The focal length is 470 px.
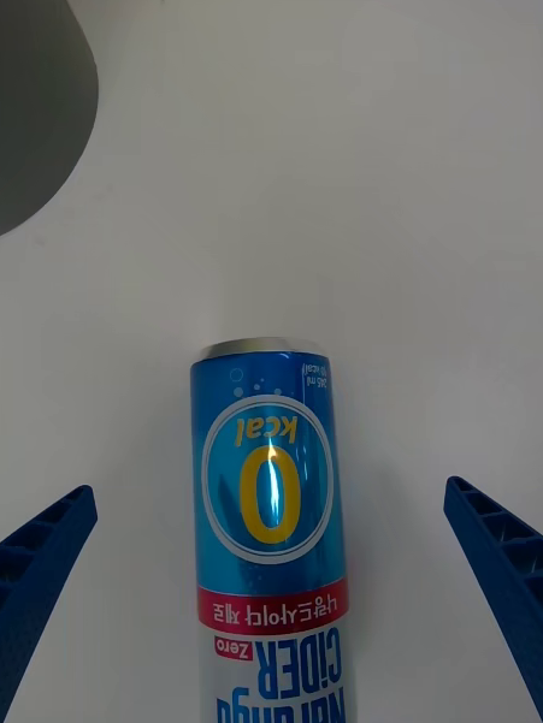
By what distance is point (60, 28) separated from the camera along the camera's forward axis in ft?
0.69

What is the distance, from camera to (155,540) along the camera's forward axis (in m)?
0.20

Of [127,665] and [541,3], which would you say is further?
[541,3]

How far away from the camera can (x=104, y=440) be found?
0.697 feet

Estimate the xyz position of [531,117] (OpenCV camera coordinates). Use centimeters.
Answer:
(11.5, -10.8, 20.6)

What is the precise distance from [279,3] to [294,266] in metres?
0.15

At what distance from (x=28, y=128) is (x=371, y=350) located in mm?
179

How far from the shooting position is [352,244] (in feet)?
0.69

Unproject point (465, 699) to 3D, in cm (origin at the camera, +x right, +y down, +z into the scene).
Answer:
(6.9, 12.1, 16.8)

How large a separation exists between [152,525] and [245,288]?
111 millimetres

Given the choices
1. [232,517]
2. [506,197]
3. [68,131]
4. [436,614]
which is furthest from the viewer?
[68,131]

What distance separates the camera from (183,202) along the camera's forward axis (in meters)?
0.23

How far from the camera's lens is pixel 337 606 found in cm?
15.0

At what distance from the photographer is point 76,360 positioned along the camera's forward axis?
0.22 m

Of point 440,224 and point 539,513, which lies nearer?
point 539,513

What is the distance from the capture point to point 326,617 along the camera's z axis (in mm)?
146

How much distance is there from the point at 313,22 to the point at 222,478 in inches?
9.05
